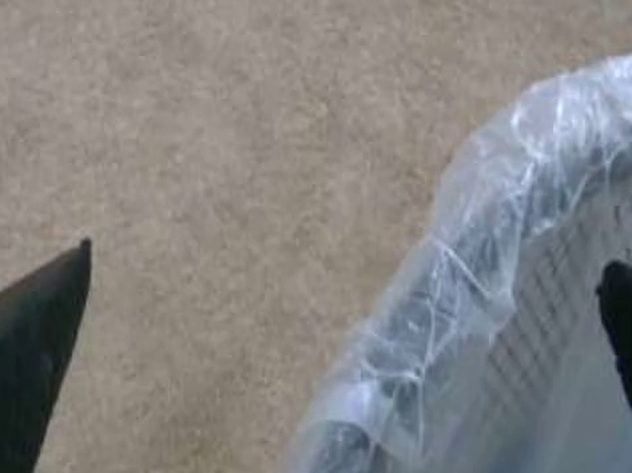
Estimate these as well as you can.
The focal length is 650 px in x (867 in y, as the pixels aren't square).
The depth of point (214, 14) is fifty-five centimetres.
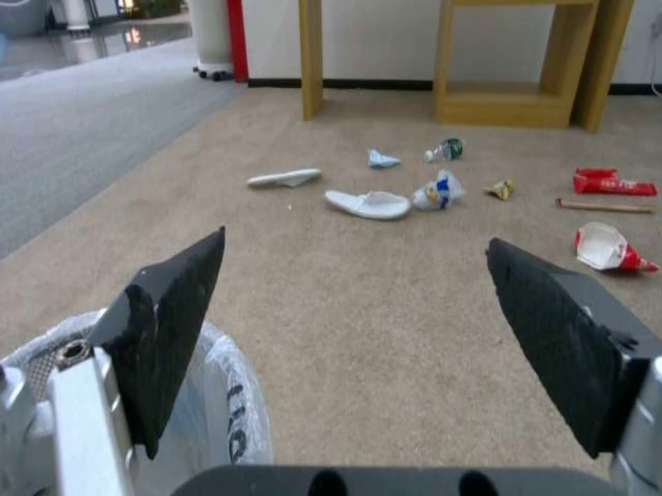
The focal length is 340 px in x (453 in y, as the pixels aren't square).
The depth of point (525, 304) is ten centimetres.
